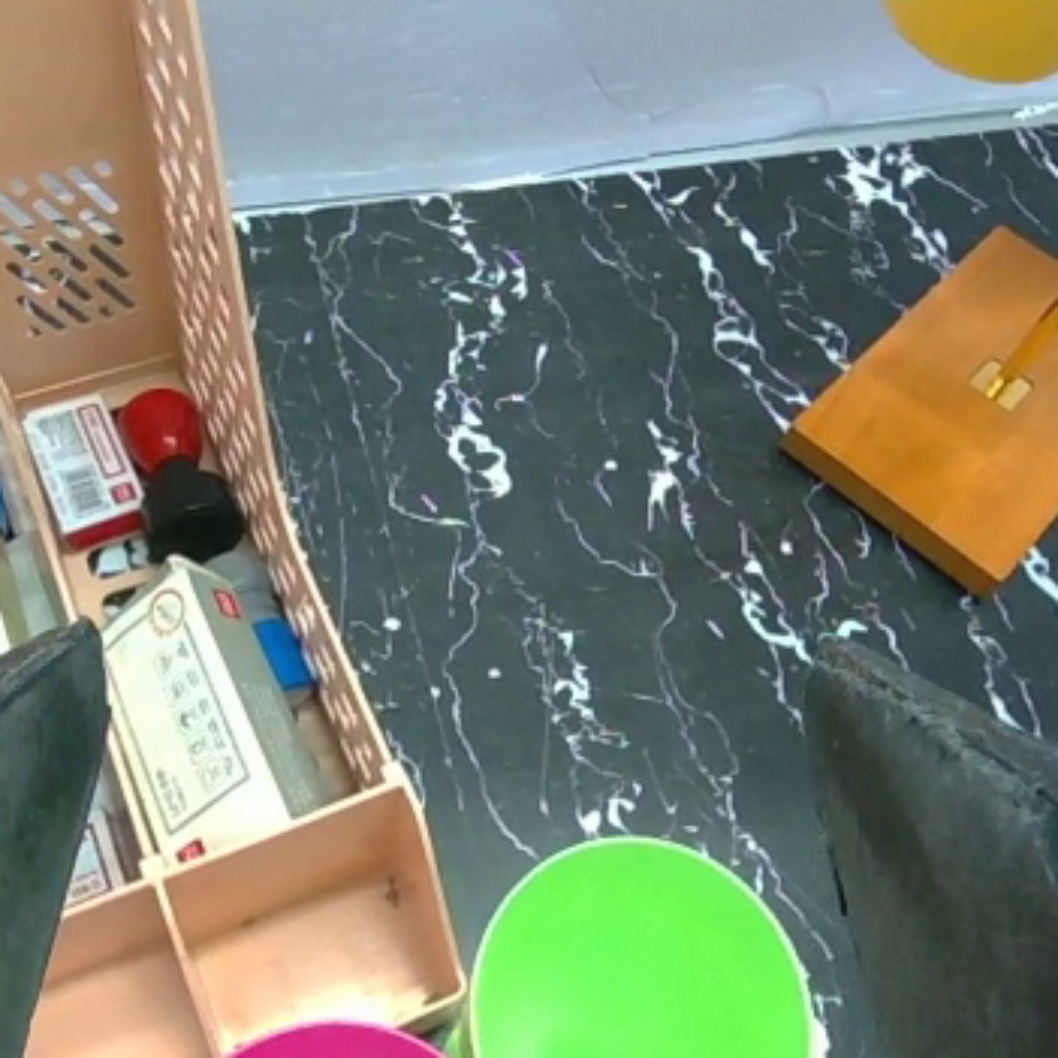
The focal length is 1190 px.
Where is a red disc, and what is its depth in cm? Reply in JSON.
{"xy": [161, 420], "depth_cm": 51.5}
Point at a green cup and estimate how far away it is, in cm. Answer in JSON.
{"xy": [637, 1035], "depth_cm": 33.4}
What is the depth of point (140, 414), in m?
0.517
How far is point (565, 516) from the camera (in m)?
0.551
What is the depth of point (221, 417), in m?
0.492
